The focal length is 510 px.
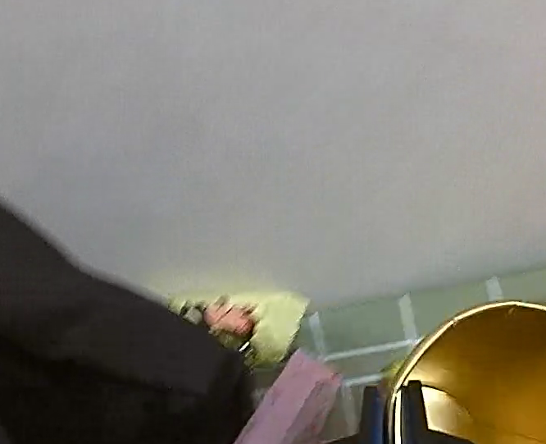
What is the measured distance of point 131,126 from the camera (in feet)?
0.684

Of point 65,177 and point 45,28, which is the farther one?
point 65,177

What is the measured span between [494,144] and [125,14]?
6.60 inches

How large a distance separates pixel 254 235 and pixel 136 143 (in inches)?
2.87

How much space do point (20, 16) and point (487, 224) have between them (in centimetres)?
23.9

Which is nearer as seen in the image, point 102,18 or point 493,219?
point 102,18

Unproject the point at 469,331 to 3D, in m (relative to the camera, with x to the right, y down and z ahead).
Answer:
(0.058, 0.032, 0.138)

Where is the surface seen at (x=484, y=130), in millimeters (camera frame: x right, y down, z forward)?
(92, -43, 208)

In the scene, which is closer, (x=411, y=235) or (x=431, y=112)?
(x=431, y=112)

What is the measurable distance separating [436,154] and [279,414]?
140 mm

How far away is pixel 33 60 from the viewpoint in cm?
18.7

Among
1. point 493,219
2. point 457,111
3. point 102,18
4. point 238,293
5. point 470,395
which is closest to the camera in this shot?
point 470,395

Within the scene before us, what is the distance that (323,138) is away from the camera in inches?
8.39

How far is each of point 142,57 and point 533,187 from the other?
19.0 cm

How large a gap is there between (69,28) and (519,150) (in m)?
0.204

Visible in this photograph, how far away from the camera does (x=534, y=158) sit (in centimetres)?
21.5

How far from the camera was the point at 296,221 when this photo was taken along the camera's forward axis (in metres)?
0.241

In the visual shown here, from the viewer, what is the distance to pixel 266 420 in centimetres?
22.0

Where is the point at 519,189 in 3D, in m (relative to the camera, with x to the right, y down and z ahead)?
(0.120, -0.018, 0.227)

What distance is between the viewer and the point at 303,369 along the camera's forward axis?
0.809ft

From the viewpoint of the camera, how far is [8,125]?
0.671 feet

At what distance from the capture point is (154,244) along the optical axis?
249mm

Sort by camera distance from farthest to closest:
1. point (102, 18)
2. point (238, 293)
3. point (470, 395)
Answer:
point (238, 293), point (102, 18), point (470, 395)
